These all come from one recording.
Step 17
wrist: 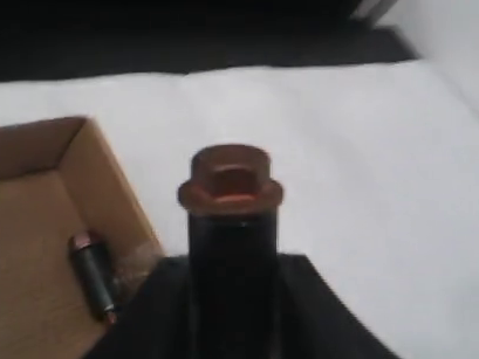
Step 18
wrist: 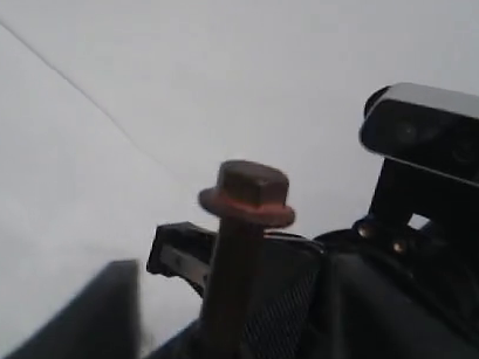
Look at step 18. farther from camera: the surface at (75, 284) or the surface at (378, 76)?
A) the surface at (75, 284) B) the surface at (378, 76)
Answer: B
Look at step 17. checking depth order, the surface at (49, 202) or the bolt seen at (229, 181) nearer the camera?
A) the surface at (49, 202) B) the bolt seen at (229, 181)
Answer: B
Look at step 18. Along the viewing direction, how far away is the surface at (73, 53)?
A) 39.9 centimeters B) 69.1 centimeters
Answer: B
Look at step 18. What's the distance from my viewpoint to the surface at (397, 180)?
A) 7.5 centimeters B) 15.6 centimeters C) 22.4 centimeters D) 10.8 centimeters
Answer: C
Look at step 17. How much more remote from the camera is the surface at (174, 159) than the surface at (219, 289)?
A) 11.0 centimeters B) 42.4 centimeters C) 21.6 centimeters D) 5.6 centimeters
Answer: C
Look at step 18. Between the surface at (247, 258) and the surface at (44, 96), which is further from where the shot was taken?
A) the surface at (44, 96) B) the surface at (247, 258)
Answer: A
